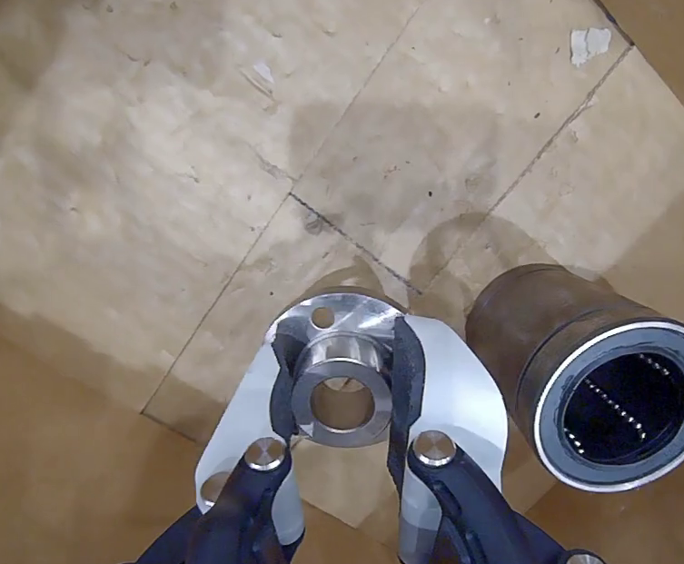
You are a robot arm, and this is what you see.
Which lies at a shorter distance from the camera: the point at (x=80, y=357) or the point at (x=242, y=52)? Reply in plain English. Of the two, the point at (x=80, y=357) and the point at (x=242, y=52), the one nearest the camera is the point at (x=242, y=52).
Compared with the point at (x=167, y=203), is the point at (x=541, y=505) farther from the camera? yes
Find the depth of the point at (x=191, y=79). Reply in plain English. The point at (x=191, y=79) sits 158 millimetres from the camera.
